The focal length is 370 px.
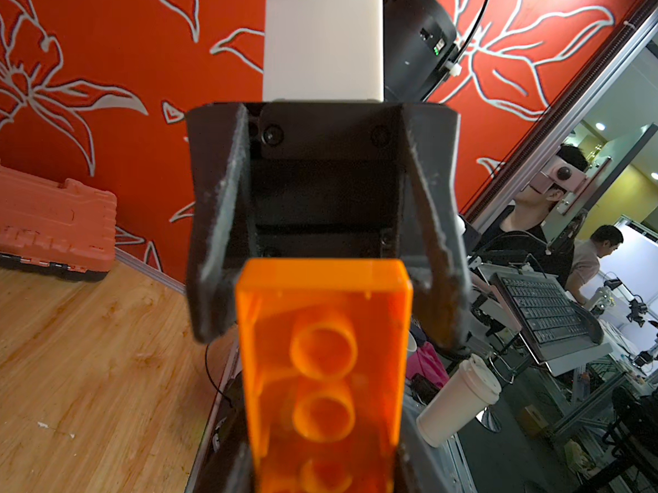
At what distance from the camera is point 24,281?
21.46 inches

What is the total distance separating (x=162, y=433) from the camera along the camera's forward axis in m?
0.514

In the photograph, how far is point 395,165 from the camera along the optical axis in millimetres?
147

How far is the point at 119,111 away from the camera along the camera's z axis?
2.189ft

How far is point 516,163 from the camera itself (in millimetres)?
715

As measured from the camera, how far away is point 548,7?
0.620 metres

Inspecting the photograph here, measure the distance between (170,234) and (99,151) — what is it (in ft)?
0.650

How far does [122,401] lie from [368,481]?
533 millimetres

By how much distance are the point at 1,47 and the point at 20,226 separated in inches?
12.89

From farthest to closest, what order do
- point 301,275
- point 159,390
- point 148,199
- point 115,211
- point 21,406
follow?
point 148,199 → point 115,211 → point 159,390 → point 21,406 → point 301,275

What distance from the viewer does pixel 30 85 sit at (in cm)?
64.2

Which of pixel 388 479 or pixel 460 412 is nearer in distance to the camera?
pixel 388 479

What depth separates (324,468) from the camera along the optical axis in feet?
0.283

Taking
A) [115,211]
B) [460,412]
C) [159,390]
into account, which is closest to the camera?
[159,390]

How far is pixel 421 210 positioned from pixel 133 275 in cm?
69.2

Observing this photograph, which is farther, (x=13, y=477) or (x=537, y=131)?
(x=537, y=131)

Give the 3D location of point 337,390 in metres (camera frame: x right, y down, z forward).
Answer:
(0.002, 0.027, 0.079)

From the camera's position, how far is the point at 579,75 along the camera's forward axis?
0.669 metres

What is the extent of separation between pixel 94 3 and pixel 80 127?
20.6 centimetres

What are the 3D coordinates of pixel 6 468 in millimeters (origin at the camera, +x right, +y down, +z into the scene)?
(-331, 212, 394)

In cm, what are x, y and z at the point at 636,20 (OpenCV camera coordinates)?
(52.7, -36.6, 62.2)

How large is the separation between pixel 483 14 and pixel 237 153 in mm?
664

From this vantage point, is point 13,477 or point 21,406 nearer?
point 13,477
